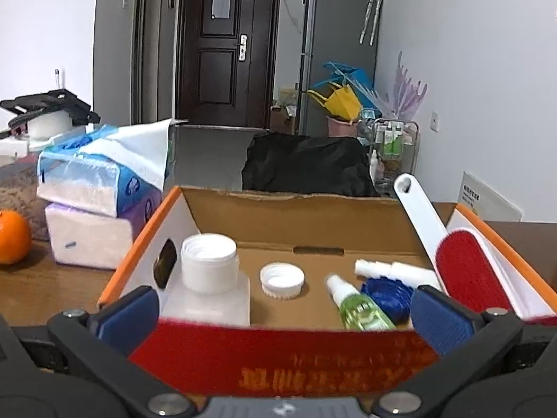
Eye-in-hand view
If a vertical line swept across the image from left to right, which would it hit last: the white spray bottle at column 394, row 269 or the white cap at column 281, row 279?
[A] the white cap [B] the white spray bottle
B
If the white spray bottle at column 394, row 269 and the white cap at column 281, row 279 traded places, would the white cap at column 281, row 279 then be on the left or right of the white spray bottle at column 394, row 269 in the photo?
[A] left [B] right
B
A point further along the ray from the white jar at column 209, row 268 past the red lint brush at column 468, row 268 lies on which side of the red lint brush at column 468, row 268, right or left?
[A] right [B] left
A
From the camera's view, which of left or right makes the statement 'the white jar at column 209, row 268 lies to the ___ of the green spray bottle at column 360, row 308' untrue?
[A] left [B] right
B
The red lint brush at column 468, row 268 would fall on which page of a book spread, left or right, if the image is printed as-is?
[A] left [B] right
B
